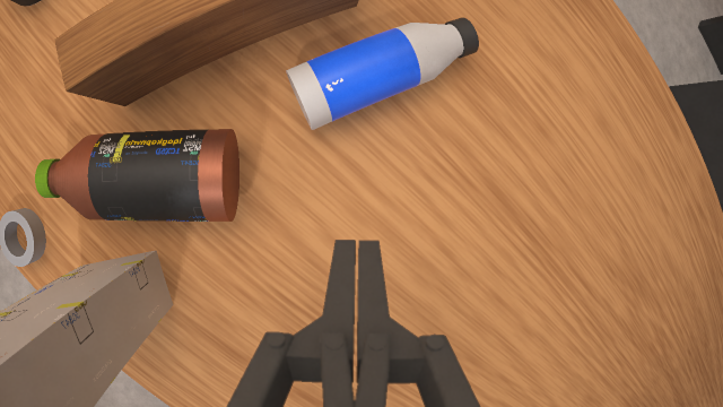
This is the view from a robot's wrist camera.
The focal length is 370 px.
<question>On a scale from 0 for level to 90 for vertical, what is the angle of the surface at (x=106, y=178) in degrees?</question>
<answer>2</answer>
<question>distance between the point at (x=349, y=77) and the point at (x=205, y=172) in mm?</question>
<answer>108</answer>
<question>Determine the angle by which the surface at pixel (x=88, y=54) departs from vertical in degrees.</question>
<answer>90</answer>
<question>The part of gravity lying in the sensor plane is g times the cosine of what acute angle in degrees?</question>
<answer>79</answer>
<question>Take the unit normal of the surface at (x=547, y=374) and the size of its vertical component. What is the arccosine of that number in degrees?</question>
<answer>0</answer>
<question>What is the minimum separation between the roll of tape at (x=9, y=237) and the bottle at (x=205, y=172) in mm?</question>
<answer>45</answer>
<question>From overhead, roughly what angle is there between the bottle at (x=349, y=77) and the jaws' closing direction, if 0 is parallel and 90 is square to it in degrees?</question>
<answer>25</answer>
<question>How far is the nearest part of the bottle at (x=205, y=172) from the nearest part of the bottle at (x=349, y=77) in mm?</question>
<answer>49</answer>
